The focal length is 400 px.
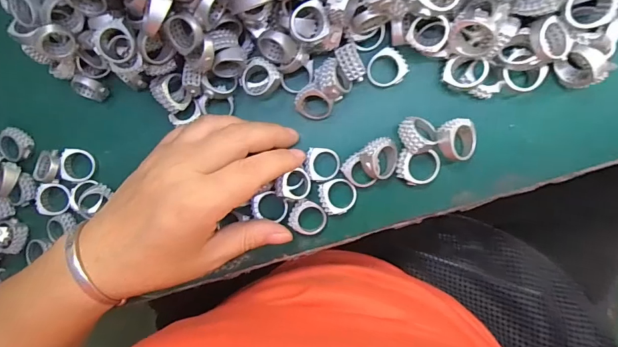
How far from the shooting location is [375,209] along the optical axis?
0.892 feet

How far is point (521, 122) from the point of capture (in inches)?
10.44

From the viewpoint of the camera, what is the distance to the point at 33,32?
0.22 m

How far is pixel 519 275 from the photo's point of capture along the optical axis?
1.147 ft

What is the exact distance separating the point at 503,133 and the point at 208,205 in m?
0.19

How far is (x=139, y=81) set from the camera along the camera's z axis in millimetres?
253

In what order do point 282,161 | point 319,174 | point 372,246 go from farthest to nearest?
1. point 372,246
2. point 319,174
3. point 282,161

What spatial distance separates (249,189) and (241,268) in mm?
80

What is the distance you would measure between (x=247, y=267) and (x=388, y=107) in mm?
144

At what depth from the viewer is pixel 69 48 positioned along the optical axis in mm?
229

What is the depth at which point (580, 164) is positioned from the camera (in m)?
0.27

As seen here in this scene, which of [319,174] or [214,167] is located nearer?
[214,167]

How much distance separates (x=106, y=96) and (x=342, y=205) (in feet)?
0.58

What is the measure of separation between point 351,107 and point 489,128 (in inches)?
3.39

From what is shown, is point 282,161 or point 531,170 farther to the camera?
point 531,170

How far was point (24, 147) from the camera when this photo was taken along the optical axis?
0.875 feet

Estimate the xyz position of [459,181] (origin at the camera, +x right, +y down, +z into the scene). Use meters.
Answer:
(0.093, 0.005, 0.267)

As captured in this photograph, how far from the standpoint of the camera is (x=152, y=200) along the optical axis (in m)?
0.21

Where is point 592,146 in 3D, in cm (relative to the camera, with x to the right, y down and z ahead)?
(16.8, -1.6, 26.4)

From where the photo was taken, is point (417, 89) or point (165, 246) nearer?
point (165, 246)

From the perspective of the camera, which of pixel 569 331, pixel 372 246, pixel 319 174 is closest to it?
pixel 319 174

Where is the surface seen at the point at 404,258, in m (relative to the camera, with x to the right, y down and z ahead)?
(0.084, 0.076, 0.375)

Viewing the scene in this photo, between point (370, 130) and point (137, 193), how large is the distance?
15.2cm
